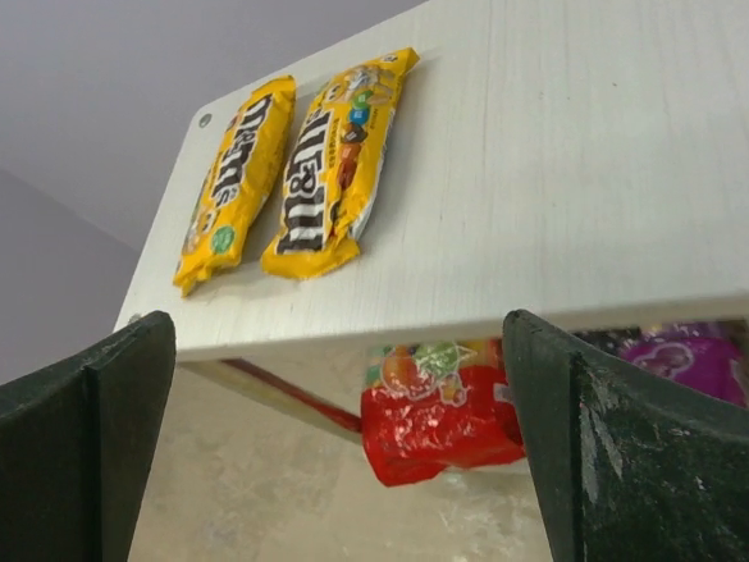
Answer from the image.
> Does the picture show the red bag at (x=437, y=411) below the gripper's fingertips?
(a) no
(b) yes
b
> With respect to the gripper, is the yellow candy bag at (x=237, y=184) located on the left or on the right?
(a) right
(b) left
b
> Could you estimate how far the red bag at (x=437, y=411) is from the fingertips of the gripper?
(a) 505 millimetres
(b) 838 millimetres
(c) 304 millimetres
c
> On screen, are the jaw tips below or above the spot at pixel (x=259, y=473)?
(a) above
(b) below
a
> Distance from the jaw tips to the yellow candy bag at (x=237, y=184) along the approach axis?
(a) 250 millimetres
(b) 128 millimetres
b
